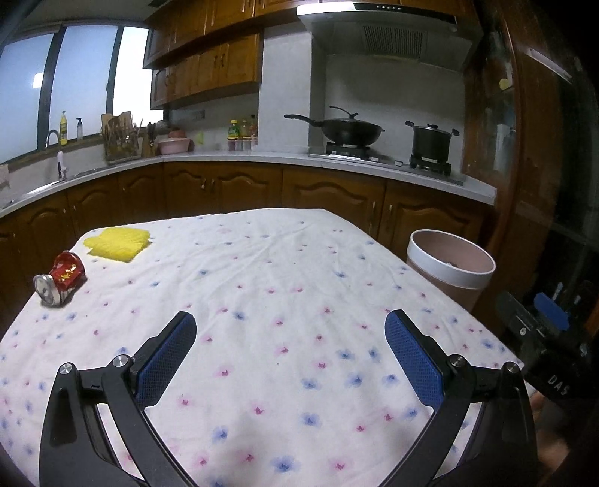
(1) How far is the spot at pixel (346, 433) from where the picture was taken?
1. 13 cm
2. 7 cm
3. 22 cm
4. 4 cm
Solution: 1
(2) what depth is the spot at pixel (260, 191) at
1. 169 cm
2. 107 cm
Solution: 2
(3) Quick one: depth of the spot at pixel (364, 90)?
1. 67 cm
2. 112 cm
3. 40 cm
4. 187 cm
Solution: 2
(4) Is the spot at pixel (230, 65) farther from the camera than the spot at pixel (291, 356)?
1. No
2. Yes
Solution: 2
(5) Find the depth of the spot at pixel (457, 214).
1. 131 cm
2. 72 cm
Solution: 2
